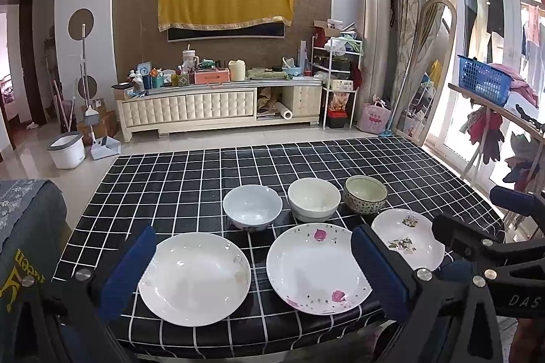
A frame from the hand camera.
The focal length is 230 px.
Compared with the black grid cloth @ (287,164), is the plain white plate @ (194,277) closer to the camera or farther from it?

closer

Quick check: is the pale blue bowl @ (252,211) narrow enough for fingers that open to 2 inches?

nope

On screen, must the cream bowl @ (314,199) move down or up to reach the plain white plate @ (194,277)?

down

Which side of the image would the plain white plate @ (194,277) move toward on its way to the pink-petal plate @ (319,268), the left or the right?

right

